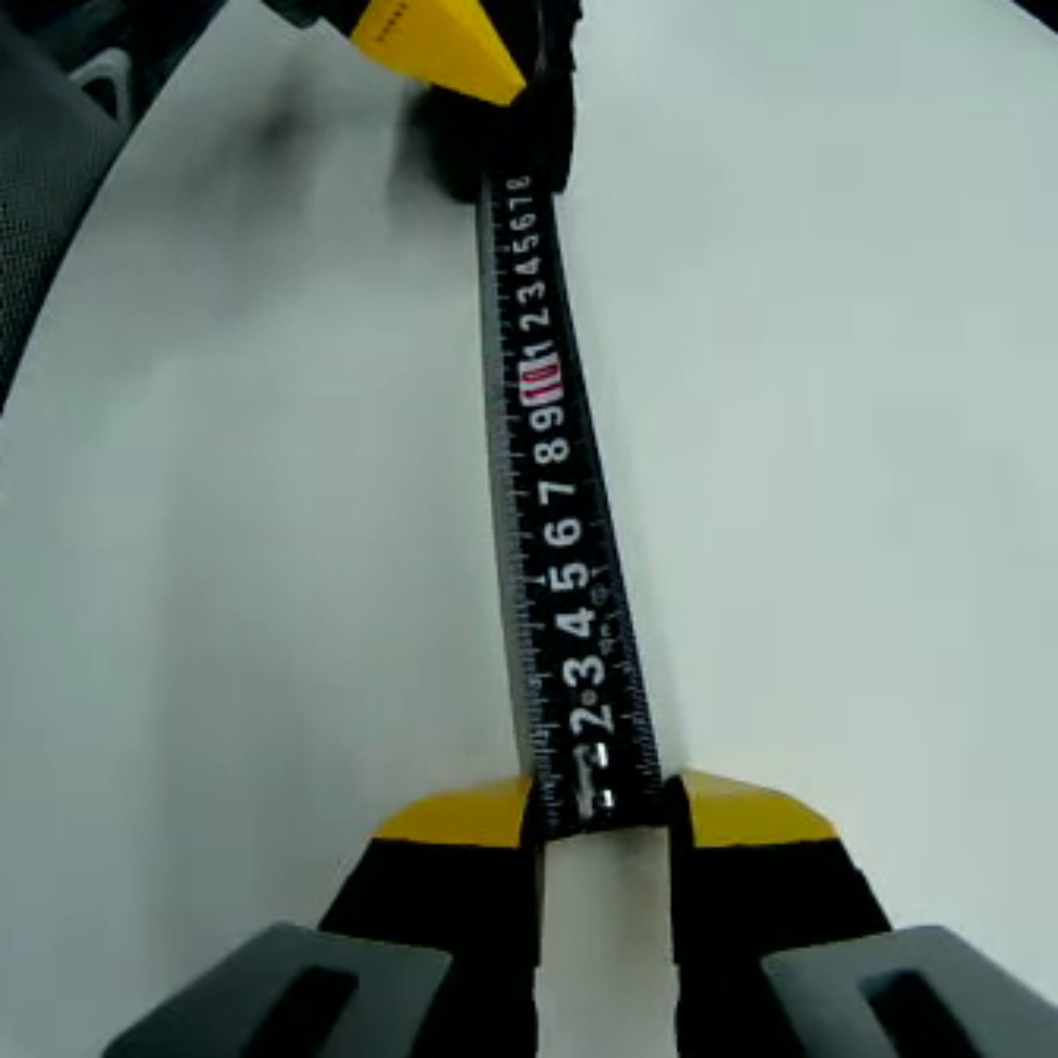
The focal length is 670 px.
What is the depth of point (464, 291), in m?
0.187
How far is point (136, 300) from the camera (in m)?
0.197
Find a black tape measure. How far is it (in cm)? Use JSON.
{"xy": [584, 713], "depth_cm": 11.8}
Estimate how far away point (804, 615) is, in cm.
14.0
